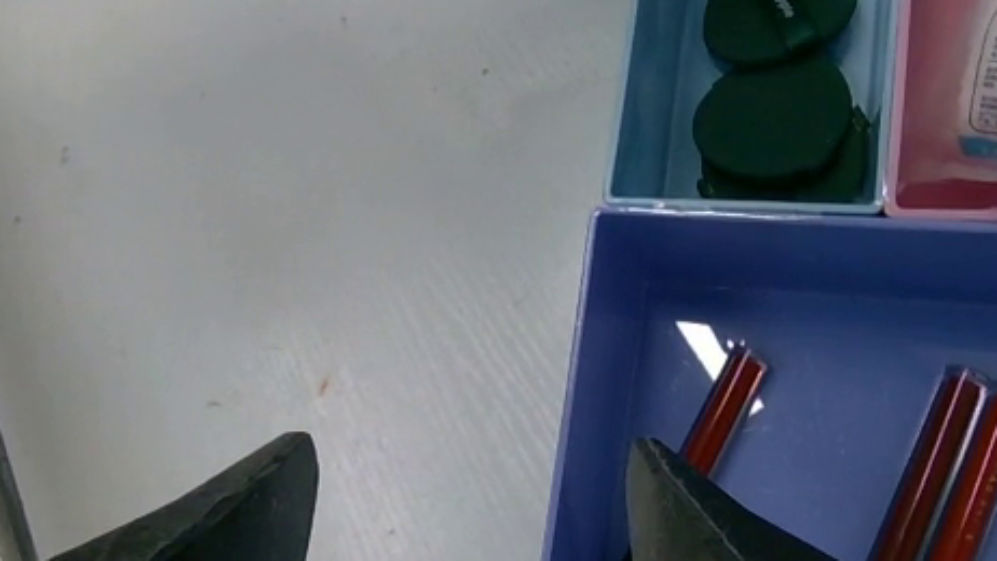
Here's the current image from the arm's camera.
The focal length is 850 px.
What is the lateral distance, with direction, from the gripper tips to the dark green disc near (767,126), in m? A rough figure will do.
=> right by 0.09m
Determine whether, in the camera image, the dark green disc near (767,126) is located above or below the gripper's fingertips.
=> above
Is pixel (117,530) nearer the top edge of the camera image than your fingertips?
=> no
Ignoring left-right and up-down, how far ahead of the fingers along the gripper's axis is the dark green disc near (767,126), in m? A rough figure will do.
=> 0.16m
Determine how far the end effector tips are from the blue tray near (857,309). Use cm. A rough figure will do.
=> 18cm
